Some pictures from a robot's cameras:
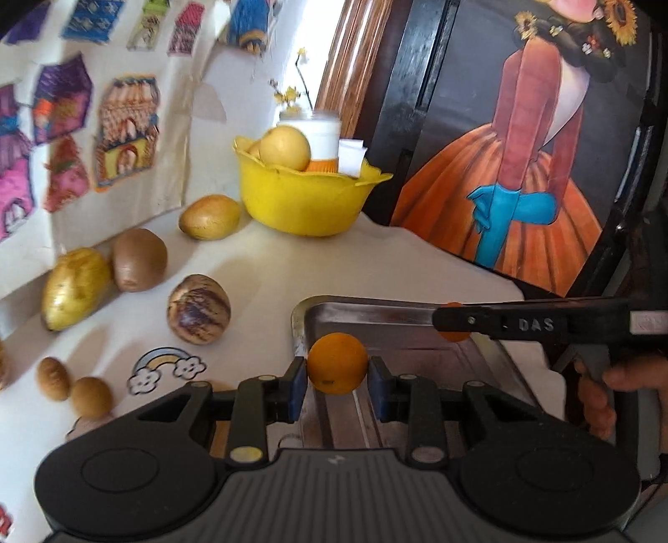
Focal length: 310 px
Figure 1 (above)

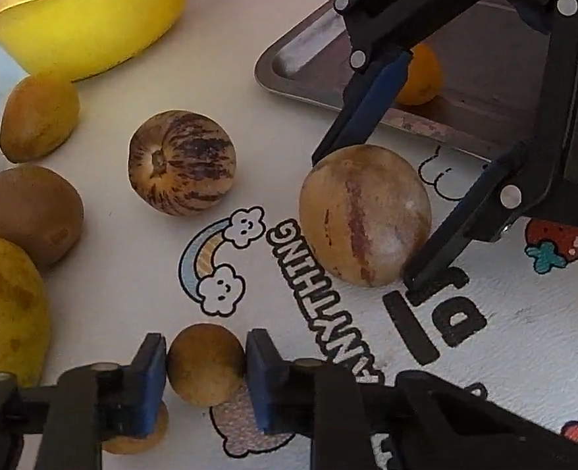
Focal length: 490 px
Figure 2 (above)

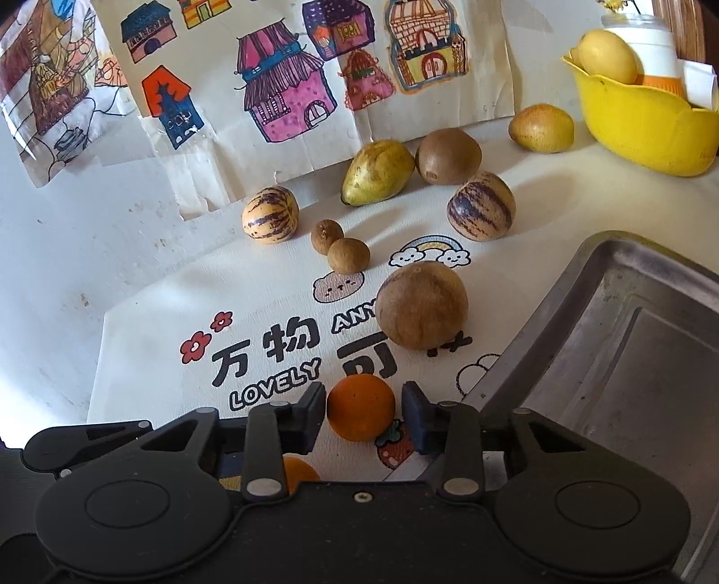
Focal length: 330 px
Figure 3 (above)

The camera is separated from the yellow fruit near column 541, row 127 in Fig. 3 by 26.4cm.
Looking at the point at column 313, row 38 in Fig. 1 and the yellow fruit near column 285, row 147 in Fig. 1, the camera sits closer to the yellow fruit near column 285, row 147 in Fig. 1.
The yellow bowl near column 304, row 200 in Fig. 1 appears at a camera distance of 34.5cm.
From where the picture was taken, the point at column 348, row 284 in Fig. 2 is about 18.3cm away.
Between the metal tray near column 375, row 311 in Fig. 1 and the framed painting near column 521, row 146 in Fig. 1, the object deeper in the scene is the framed painting.
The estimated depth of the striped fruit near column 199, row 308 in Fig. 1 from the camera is 18.8cm.
